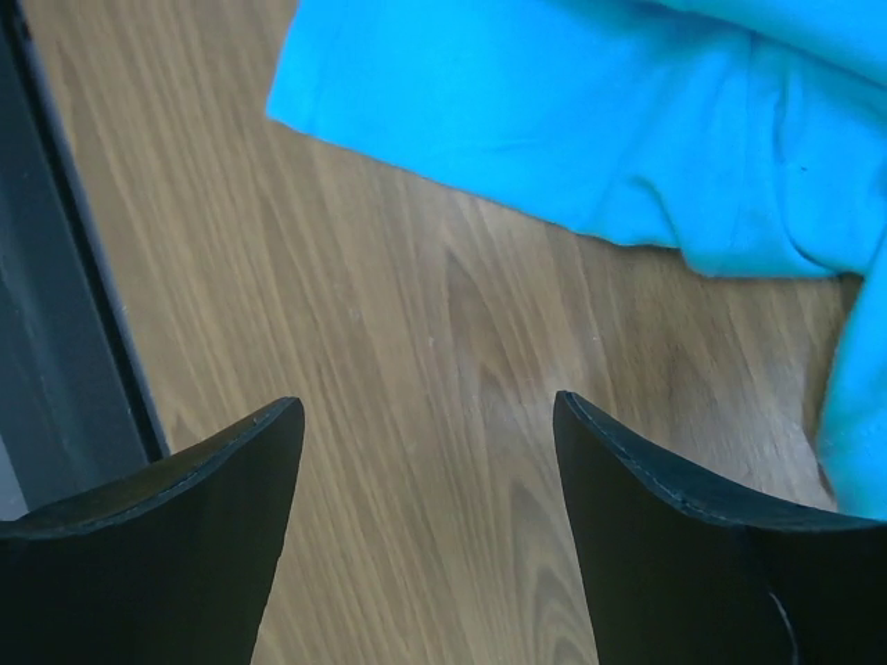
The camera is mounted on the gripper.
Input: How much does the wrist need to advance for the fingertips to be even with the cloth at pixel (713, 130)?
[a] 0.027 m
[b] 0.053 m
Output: [b]
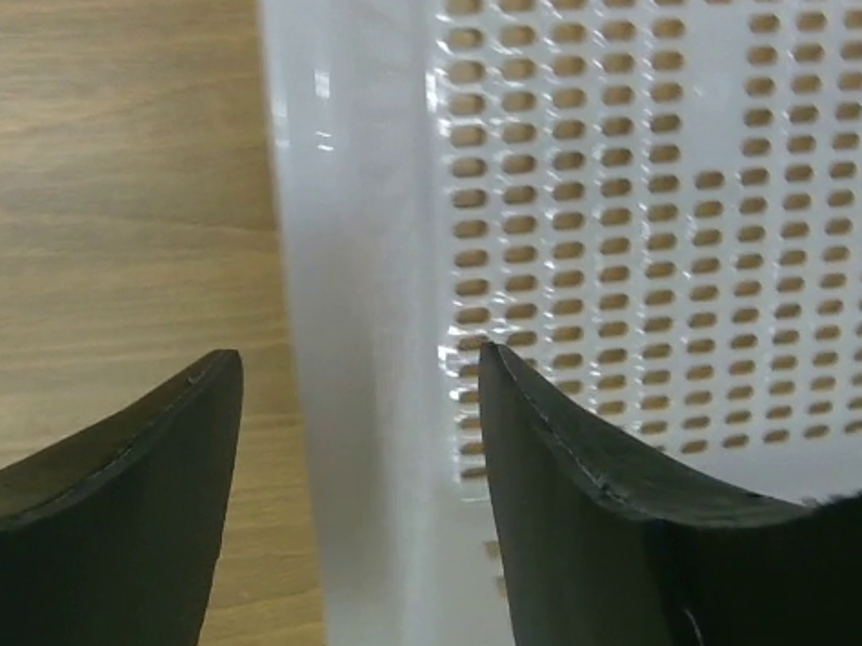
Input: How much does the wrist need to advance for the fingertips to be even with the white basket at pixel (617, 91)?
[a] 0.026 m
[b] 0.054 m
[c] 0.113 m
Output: [c]
